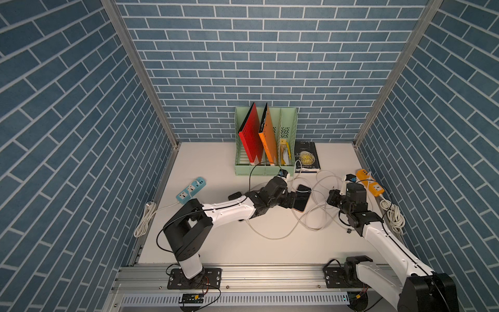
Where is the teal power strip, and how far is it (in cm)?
(183, 196), 95.5 cm
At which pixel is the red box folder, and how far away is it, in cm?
(250, 135), 86.0 cm
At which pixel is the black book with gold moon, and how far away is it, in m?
(305, 152), 1.151 m
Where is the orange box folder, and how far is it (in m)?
(267, 134), 0.893 m
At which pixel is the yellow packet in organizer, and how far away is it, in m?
(285, 153), 1.118 m
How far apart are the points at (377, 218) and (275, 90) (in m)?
0.728
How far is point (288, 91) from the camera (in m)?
0.994
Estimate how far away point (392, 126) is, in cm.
95.8
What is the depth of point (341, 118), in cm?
113.7
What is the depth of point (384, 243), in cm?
51.4
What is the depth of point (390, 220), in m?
0.913
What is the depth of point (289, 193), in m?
0.753
